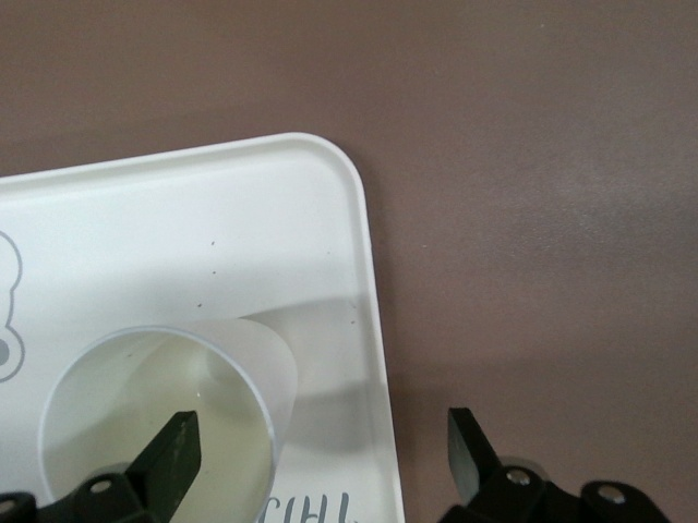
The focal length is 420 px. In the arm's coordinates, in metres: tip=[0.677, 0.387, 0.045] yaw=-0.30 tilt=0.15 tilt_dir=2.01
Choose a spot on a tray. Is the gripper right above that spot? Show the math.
Tray: pixel (248, 228)
Going straight down, the gripper lands at: (338, 384)
Offset right in the image ≈ -0.044 m
Offset up in the image ≈ 0.077 m
Image right, in the arm's axes = (cos(yaw), sin(yaw)) = (cos(-0.30), sin(-0.30)) = (0.955, -0.296)
Image up, in the arm's axes = (-sin(yaw), cos(yaw)) = (0.296, 0.955)
Move = offset right * image right + offset up * image up = -0.044 * (0.955, -0.296) + 0.077 * (0.296, 0.955) = (-0.019, 0.087) m
Goal = tip + move = (0.677, 0.387) + (-0.019, 0.087) = (0.658, 0.474) m
Distance to move = sqrt((-0.019)^2 + 0.087^2) = 0.089 m
Lined up (within 0.02 m)? 0.089 >= 0.02, so no
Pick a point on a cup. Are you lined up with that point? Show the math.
Cup: pixel (105, 422)
Going straight down, the gripper lands at: (338, 384)
Offset right in the image ≈ -0.079 m
Offset up in the image ≈ 0.003 m
Image right, in the arm's axes = (cos(yaw), sin(yaw)) = (cos(-0.30), sin(-0.30)) = (0.955, -0.296)
Image up, in the arm's axes = (-sin(yaw), cos(yaw)) = (0.296, 0.955)
Move = offset right * image right + offset up * image up = -0.079 * (0.955, -0.296) + 0.003 * (0.296, 0.955) = (-0.075, 0.026) m
Goal = tip + move = (0.677, 0.387) + (-0.075, 0.026) = (0.602, 0.413) m
Distance to move = sqrt((-0.075)^2 + 0.026^2) = 0.079 m
Lined up (within 0.02 m)? 0.079 >= 0.02, so no
